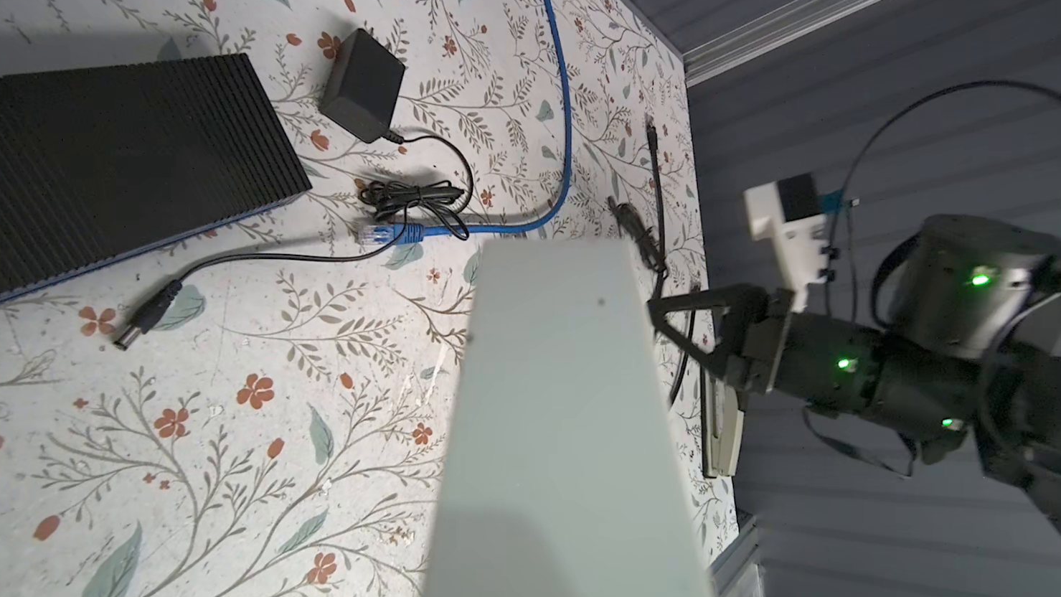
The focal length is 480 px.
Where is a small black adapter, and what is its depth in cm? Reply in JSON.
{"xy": [359, 100], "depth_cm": 28.4}
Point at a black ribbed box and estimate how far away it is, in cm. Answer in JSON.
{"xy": [29, 177], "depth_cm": 17.3}
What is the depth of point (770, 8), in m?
0.754
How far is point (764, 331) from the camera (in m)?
0.308
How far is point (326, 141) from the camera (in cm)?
29.2
